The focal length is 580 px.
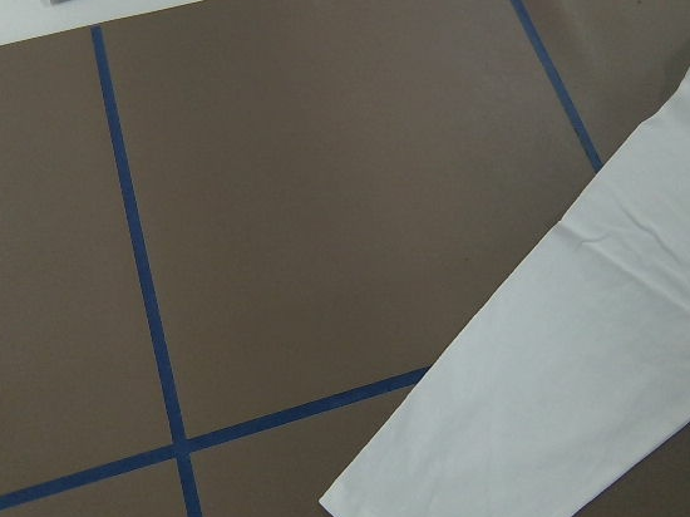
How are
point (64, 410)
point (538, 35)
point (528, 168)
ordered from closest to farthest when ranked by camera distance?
point (64, 410)
point (528, 168)
point (538, 35)

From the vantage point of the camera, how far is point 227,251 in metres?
0.48

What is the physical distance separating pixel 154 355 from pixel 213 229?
114 mm

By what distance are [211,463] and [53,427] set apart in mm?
123

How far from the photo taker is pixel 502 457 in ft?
1.44

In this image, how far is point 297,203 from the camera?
1.640ft

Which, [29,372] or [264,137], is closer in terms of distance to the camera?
[29,372]

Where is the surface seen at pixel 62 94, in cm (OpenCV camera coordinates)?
(-25.7, -14.9, 52.6)

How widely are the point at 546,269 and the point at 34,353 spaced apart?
1.365ft

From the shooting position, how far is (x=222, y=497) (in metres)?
0.42

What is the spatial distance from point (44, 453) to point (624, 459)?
43.2 centimetres

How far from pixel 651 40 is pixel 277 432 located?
505mm

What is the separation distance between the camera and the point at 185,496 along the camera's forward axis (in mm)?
419

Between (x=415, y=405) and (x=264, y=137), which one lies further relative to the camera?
(x=264, y=137)

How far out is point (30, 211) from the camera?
0.49 meters

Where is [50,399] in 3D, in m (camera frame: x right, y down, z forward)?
(-0.224, 0.107, 0.437)

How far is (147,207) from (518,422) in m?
0.35

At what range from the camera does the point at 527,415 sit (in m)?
0.45

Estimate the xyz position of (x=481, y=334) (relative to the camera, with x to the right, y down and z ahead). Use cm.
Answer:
(10.9, 6.1, 46.8)

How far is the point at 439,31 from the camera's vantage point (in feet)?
1.85

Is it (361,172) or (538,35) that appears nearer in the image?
(361,172)

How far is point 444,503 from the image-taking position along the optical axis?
16.74 inches

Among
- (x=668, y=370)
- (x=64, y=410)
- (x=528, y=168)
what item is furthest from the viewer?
(x=528, y=168)
